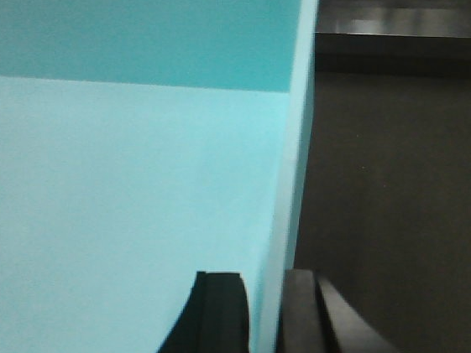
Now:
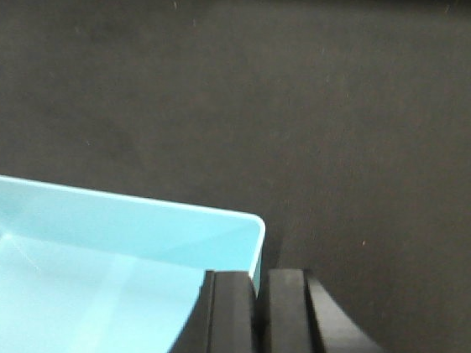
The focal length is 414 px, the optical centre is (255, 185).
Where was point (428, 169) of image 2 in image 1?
[470, 271]
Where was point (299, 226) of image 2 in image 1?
hidden
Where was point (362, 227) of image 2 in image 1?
[407, 334]
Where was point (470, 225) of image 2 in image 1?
out of view
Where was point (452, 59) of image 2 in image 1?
out of view
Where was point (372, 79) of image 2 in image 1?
[411, 166]
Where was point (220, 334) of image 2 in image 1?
on the gripper
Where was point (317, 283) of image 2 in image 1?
on the gripper
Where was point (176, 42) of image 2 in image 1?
hidden
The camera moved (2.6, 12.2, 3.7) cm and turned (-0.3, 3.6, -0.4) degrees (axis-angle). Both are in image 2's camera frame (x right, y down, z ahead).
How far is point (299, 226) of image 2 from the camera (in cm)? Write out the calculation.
Match in image 1: hidden, so can't triangulate
Depth: about 45.7 cm
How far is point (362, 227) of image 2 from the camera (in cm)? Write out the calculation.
Match in image 1: (407, 334)
Lens distortion: small
Without the rotation = (407, 334) rotated by (0.3, -3.6, 0.4) degrees = (377, 329)
Shift in y = 329 - 227 = 102 px
Pixels from centre = 329 - 185 = 144 px
Depth = (focal length * move down - pixels from centre * move ahead) / shift = (414 * 12.2 - 144 * 3.7) / 102 = (5050.8 - 532.8) / 102 = 4518 / 102 = 44.3 cm
